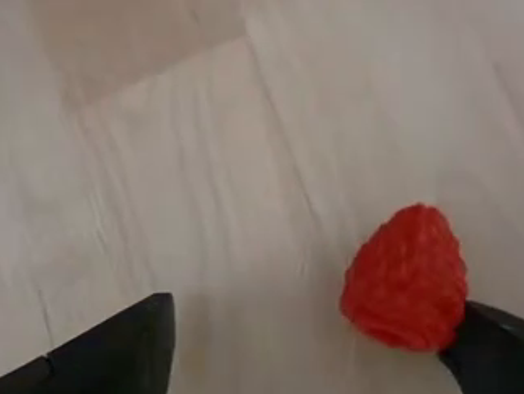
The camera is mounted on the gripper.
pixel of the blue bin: Not in the image.
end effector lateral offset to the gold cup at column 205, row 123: Not in view.
small red bumpy toy raspberry position in the image: column 404, row 277
